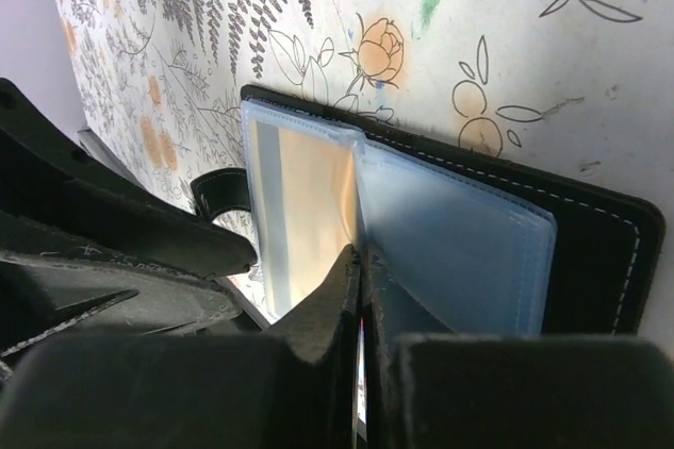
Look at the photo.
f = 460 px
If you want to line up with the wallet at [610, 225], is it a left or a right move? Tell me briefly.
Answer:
In the photo, the wallet at [610, 225] is found to the right of the gripper.
